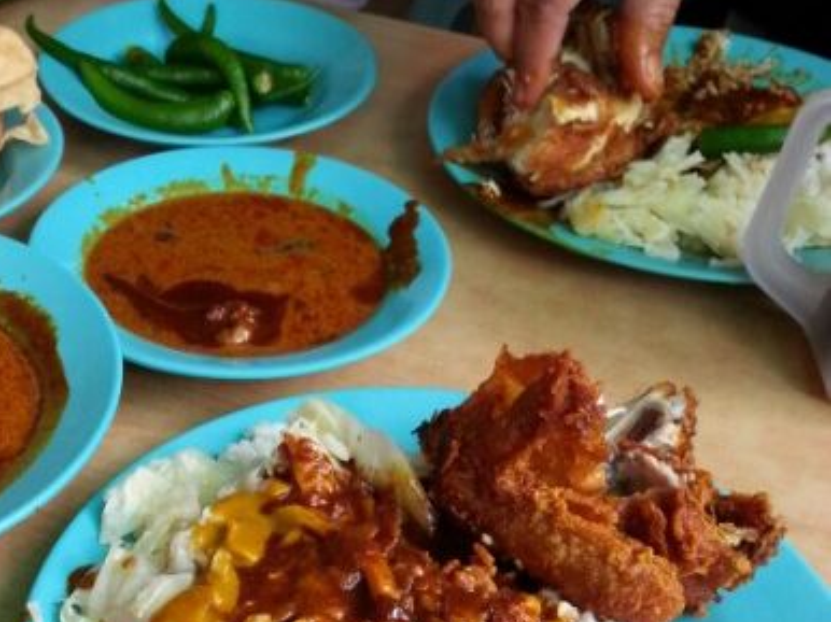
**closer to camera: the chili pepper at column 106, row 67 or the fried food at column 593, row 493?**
The fried food

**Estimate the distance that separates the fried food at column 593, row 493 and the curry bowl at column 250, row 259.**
24.4 centimetres

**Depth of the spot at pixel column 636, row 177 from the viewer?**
81.8 centimetres

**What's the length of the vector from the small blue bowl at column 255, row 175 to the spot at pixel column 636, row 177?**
16.3 centimetres

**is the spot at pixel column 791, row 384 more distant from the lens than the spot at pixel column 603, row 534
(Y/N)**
Y

